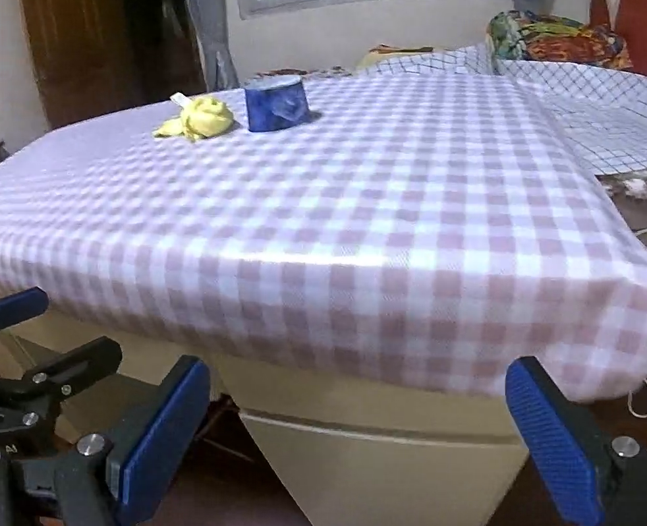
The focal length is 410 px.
- deeper object, the spot at (312, 115) vs the spot at (113, 72): the spot at (113, 72)
- the spot at (499, 453) depth beyond the spot at (397, 229): 8.1 cm
- est. distance the spot at (397, 229) to the spot at (97, 330): 30.5 cm
- the spot at (544, 20) distance from lens: 139.6 cm
- estimated depth of the spot at (362, 214): 25.6 cm
- the spot at (97, 330) camera distance: 35.2 cm
